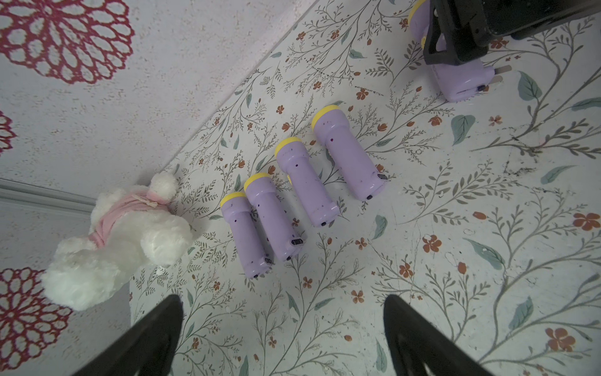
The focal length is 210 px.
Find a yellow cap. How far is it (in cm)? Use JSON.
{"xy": [259, 175], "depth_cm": 31.1}
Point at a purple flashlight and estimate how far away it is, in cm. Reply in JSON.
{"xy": [330, 126], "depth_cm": 26.5}
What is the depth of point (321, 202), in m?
0.254
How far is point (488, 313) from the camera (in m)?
0.180
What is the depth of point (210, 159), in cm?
45.1
